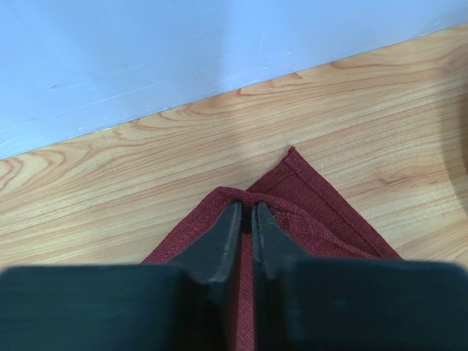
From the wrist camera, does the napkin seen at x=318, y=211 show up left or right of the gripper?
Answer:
Right.
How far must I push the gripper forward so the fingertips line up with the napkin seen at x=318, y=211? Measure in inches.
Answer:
1.1 inches.
